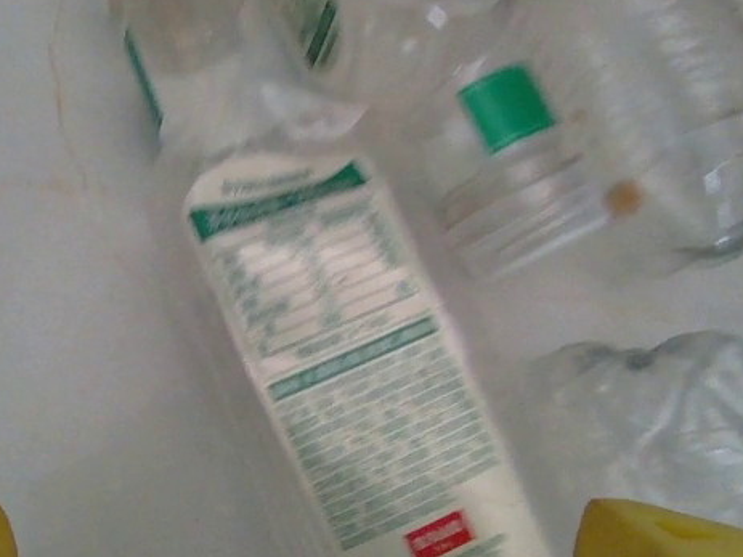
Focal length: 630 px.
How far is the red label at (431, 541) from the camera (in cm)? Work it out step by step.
Physical size ≈ 1.2 cm
Edge pixels: (411, 551), (467, 524)
Apparent size = √((467 − 411)² + (551 − 524)²) = 62 px
Depth = focal length × physical size / apparent size = 630 × 1.2 / 62 = 12.2 cm
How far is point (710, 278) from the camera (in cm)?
21.5
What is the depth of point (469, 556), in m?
0.118
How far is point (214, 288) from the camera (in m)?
0.127
